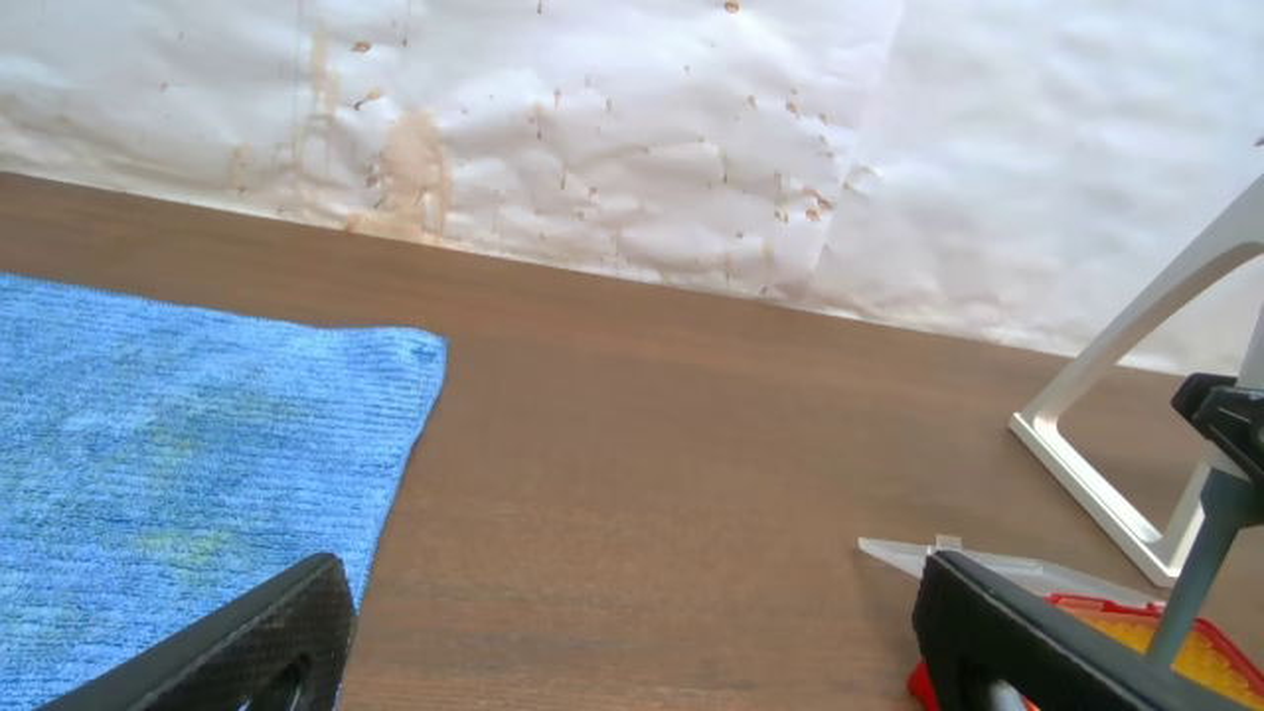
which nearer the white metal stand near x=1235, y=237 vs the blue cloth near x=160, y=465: the blue cloth
